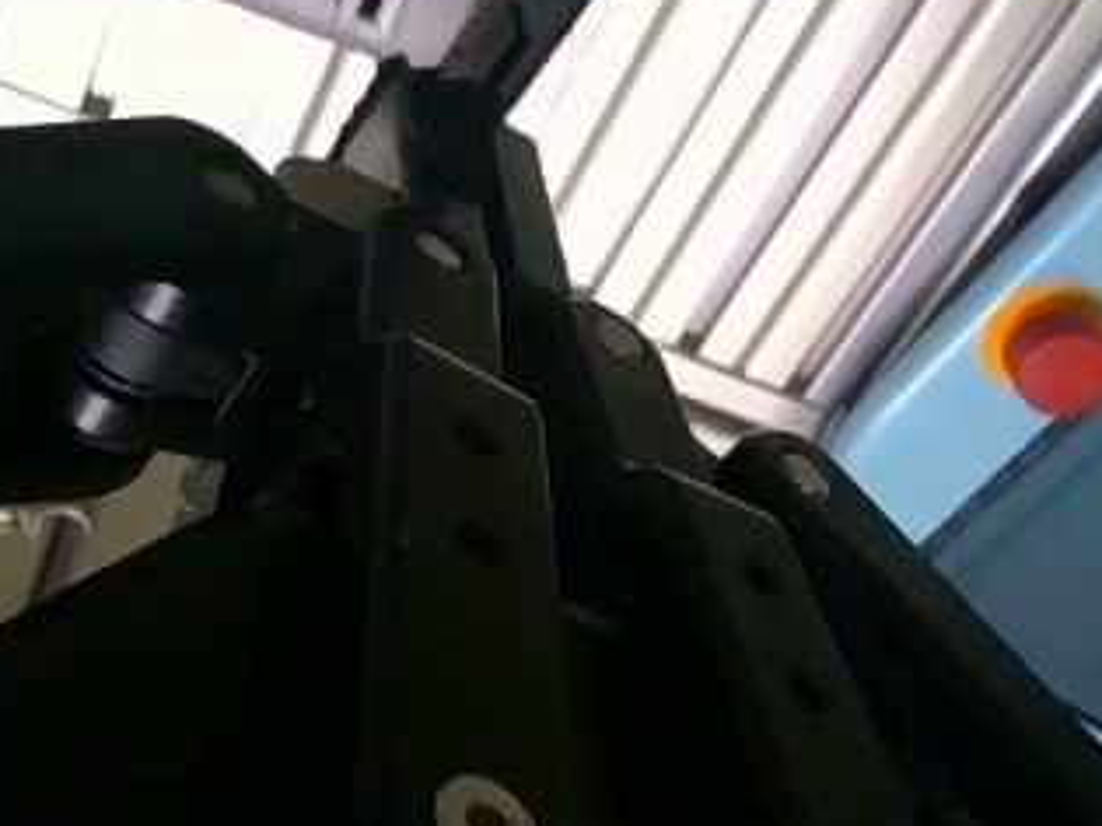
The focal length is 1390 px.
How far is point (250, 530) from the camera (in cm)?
8.5
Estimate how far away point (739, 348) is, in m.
0.441
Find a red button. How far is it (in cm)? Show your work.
Position in the image: (1065, 369)
Edge pixels: (1027, 319), (1099, 405)
Apparent size = sqrt((1099 - 1027)^2 + (405 - 319)^2) = 112 px
Physical size ≈ 3.1 cm
Distance = focal length * physical size / apparent size = 1390 * 3.1 / 112 = 38.5 cm
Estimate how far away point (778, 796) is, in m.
0.072
